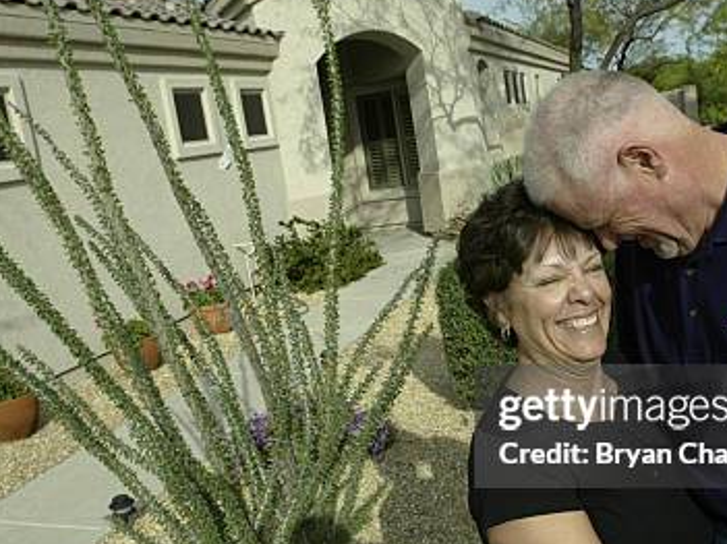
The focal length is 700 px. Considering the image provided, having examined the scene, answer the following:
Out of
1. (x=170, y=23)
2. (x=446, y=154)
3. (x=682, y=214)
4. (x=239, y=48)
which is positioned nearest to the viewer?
(x=682, y=214)

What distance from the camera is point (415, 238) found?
50.1 feet

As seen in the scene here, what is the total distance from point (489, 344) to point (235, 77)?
8.46 meters

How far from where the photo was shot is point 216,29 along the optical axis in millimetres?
11376

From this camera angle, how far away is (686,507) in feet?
5.11

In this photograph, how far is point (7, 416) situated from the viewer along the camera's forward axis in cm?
613

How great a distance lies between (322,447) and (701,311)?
1.89 metres

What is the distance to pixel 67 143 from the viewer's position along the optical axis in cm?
811

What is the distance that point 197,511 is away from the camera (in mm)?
2861

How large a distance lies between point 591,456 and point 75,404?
2.22 metres

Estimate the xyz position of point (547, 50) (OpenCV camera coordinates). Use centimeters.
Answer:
(665, -798, 2564)

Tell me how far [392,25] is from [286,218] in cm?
433

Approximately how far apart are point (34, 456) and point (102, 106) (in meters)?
4.68

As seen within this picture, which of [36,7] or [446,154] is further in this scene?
[446,154]

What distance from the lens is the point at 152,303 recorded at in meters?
2.69

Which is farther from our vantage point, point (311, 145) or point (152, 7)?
point (311, 145)

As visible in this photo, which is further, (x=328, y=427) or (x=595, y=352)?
(x=328, y=427)

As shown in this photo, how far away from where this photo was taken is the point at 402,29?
1400 centimetres

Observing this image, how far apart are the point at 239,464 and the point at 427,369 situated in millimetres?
3885

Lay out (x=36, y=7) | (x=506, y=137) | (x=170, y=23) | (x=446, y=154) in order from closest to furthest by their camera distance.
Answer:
(x=36, y=7) < (x=170, y=23) < (x=446, y=154) < (x=506, y=137)

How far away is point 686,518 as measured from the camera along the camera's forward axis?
1.54 m

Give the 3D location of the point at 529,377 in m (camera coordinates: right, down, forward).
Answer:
(0.36, 0.23, 1.52)

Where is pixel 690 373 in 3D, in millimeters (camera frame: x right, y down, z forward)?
(742, 231, 1597)
